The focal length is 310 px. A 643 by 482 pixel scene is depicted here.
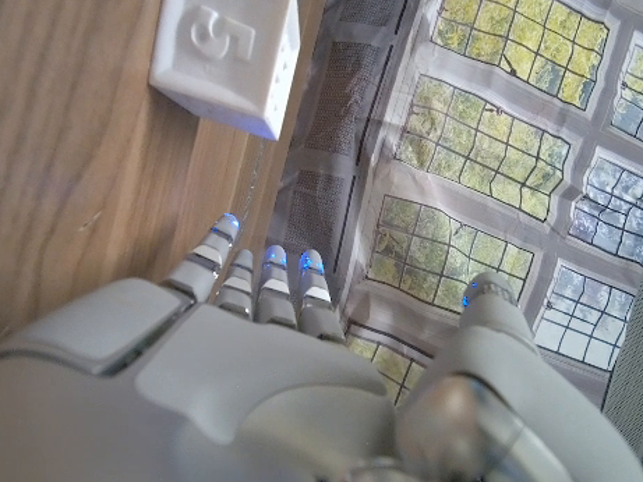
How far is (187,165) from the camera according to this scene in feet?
0.645

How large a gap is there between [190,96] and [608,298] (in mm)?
881

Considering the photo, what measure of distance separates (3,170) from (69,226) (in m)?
0.031

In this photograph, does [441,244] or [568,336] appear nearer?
[441,244]

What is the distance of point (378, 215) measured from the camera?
616 millimetres

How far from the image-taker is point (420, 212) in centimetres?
59.2

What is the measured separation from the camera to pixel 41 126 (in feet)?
0.301

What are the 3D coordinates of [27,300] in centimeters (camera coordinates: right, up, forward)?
(-9.9, -1.8, 10.0)

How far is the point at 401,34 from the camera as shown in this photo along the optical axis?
0.618 m

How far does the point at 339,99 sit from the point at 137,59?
54.0 cm

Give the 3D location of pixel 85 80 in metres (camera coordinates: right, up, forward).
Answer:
(-0.080, 0.050, 0.104)

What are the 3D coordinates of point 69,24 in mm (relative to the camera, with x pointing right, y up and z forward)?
(-76, 60, 93)

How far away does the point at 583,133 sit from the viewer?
0.658 metres

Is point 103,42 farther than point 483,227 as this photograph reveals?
No

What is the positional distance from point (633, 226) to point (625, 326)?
202 millimetres

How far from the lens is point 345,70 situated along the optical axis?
24.60 inches

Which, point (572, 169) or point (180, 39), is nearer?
point (180, 39)

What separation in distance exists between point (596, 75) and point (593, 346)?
52.2 cm

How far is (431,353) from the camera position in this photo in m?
0.605

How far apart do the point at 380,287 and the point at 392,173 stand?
8.41 inches

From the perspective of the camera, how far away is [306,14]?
1.551ft

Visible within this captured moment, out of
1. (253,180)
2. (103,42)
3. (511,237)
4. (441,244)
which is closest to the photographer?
(103,42)

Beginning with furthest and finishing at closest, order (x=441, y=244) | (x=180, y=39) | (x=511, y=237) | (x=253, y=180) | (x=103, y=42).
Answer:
(x=511, y=237), (x=441, y=244), (x=253, y=180), (x=180, y=39), (x=103, y=42)
